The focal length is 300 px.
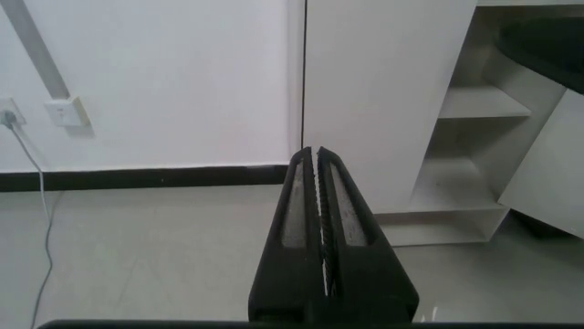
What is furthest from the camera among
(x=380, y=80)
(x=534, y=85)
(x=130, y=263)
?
(x=130, y=263)

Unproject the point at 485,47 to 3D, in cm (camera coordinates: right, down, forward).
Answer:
(40.2, -24.1, 59.6)

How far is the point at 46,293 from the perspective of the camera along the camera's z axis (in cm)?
57.1

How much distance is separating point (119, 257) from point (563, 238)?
3.297 feet

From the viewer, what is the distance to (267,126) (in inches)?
27.07

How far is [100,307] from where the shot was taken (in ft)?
1.810

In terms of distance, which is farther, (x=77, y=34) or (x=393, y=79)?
(x=77, y=34)

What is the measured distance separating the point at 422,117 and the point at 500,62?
278 millimetres

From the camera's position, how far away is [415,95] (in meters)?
0.425

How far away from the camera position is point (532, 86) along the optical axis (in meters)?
0.504

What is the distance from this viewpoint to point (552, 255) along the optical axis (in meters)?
0.663

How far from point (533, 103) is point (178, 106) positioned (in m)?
0.674

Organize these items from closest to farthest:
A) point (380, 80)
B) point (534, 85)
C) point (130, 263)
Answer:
point (380, 80), point (534, 85), point (130, 263)

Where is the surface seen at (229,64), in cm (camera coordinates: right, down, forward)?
(-11.7, -20.5, 60.3)

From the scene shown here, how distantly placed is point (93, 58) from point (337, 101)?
49.3 cm

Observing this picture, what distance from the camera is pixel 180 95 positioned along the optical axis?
633 mm

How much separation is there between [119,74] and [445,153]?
735 millimetres

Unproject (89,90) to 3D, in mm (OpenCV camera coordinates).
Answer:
(-409, -156, 618)

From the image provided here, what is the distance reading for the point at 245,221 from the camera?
0.689 meters

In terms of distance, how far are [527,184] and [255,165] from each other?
0.559 meters

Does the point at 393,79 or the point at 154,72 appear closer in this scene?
the point at 393,79

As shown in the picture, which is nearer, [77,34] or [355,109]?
[355,109]

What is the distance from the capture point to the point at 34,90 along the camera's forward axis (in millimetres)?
610
